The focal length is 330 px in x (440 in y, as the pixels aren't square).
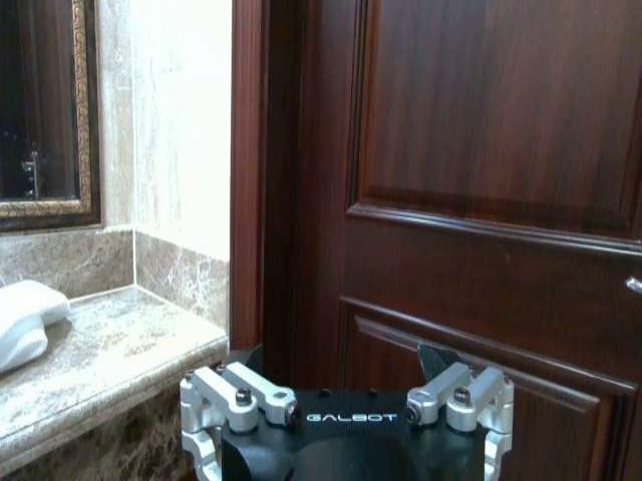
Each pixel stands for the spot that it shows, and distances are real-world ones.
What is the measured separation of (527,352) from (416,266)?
0.19 metres

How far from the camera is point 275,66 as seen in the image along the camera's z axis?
23.53 inches

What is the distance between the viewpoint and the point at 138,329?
2.137 feet

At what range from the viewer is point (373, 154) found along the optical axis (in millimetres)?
591

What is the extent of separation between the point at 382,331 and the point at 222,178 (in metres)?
0.39

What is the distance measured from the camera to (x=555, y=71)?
1.451ft

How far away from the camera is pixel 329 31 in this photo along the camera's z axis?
617mm

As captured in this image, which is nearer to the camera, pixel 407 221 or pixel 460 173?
pixel 460 173

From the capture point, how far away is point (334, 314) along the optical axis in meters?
0.66

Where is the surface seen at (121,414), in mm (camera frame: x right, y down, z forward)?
(-325, 204, 518)

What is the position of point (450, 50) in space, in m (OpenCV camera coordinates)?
(0.196, -0.227, 0.510)

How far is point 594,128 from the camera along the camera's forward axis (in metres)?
0.42

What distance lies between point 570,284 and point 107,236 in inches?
36.60

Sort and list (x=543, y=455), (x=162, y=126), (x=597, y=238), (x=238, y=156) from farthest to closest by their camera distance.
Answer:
(x=162, y=126)
(x=238, y=156)
(x=543, y=455)
(x=597, y=238)

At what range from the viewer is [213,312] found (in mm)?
684

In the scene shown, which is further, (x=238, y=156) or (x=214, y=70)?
(x=214, y=70)

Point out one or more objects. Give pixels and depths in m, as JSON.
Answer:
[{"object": "towel", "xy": [25, 320], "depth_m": 0.484}]

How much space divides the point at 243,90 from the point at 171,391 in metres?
0.43
